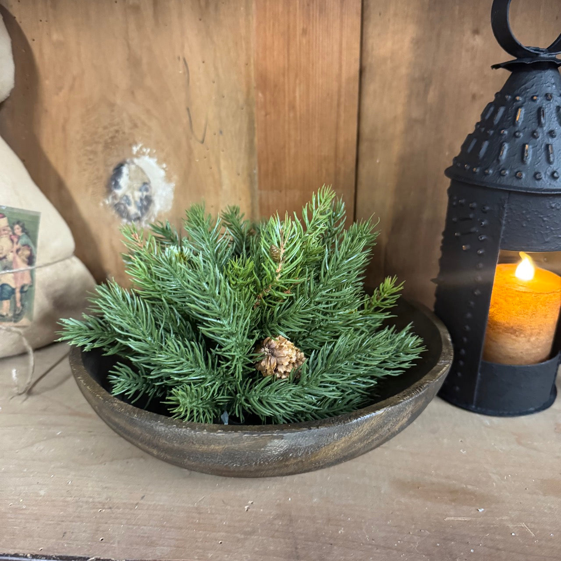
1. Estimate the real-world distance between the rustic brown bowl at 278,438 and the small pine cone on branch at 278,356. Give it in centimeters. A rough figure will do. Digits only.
7
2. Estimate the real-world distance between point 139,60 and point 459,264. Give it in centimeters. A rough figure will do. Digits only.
34
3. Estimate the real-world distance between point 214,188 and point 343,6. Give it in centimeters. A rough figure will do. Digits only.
20
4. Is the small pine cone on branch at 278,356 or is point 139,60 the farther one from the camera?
point 139,60
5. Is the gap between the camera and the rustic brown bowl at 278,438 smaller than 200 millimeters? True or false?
False
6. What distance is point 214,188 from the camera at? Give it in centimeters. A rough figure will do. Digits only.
70
